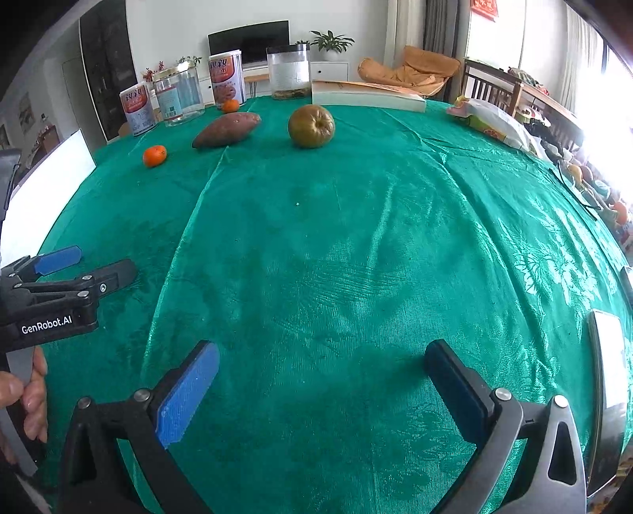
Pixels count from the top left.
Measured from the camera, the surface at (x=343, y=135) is 25.6 centimetres away.
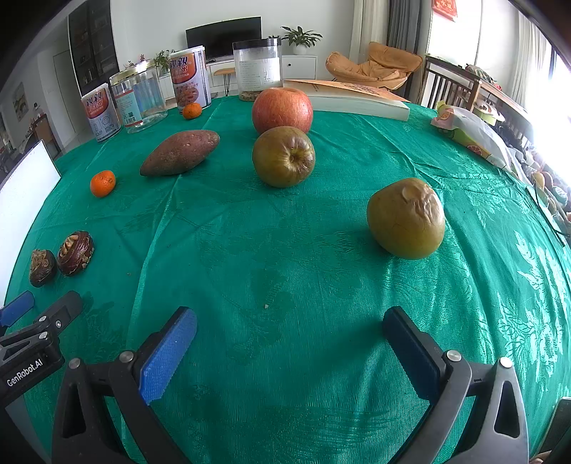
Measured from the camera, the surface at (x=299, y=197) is 16.4 centimetres away.
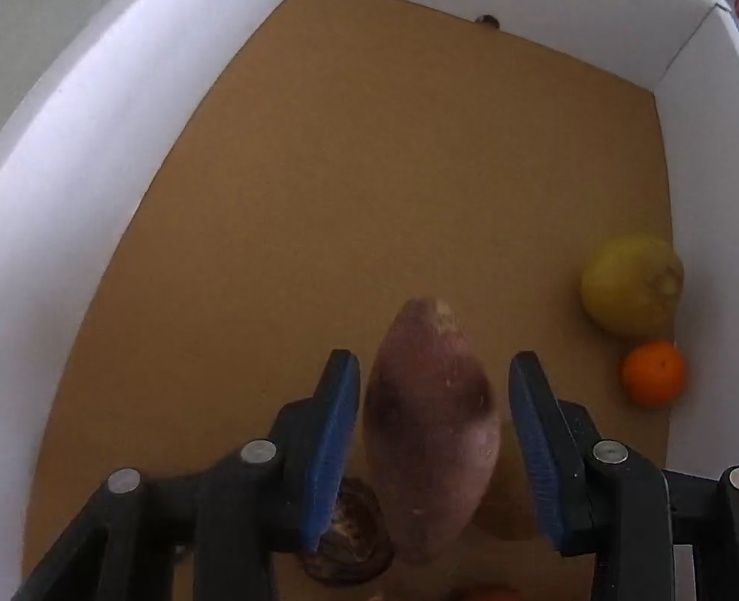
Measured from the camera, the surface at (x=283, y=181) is 21.6 centimetres away.
